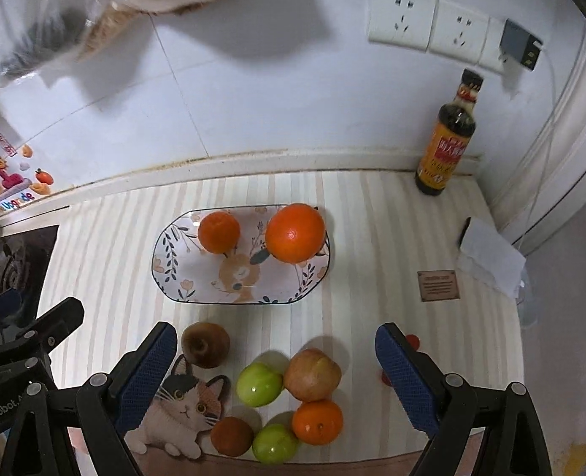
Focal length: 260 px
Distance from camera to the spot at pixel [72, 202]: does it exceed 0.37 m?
yep
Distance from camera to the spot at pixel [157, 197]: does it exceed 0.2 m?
yep
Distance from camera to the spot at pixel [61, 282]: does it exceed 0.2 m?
yep
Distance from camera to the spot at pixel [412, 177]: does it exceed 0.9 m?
nope
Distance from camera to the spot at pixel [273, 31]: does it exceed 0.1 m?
yep
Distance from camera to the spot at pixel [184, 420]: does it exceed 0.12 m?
yep
